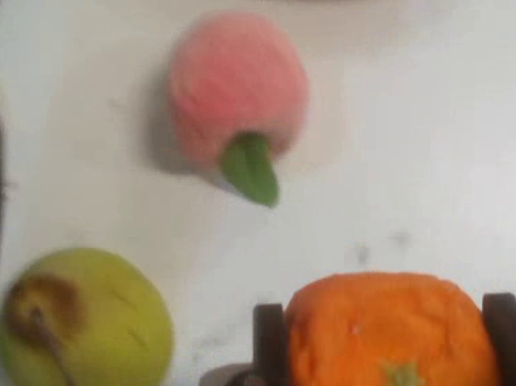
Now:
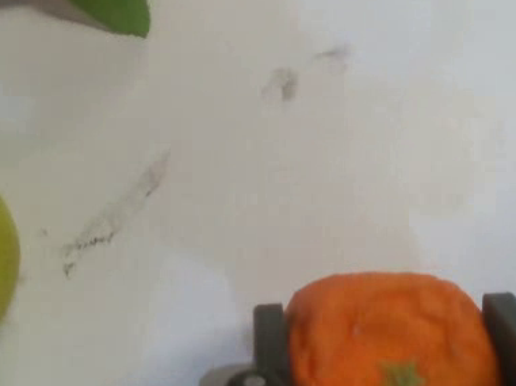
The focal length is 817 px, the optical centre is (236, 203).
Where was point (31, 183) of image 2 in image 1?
[181, 295]
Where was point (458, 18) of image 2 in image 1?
[488, 228]
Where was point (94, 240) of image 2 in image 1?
[216, 341]
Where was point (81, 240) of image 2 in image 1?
[208, 340]
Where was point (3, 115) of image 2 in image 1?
[169, 246]
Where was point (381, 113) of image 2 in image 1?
hidden
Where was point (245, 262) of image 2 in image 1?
hidden
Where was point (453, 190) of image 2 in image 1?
hidden
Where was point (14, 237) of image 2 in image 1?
[176, 341]
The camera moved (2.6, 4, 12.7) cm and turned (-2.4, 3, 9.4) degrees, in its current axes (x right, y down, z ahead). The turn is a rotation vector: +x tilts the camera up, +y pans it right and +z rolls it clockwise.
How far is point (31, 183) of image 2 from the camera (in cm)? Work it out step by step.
Same point in image 1: (181, 295)
Lens distortion: small
Without the rotation = (181, 295) rotated by (2.4, -3, -9.4) degrees = (151, 272)
Disparity in x = 151 - 31 = 120 px
Pixels from centre = 151 - 236 = -85 px
Depth = (focal length · move right - pixels from centre · move ahead) / disparity = (817 · 2.6 - (-85) · 12.7) / 120 = (2124.2 - (-1079.5)) / 120 = 3203.7 / 120 = 26.7 cm
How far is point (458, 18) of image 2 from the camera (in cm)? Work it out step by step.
Same point in image 1: (488, 228)
Lens distortion: small
Without the rotation = (488, 228) rotated by (2.4, -3, -9.4) degrees = (440, 156)
Disparity in y = 156 - 18 = 138 px
Pixels from centre = 156 - 203 = -47 px
Depth = (focal length · move down - pixels from centre · move ahead) / disparity = (817 · 4 - (-47) · 12.7) / 138 = (3268 - (-596.9)) / 138 = 3864.9 / 138 = 28.0 cm
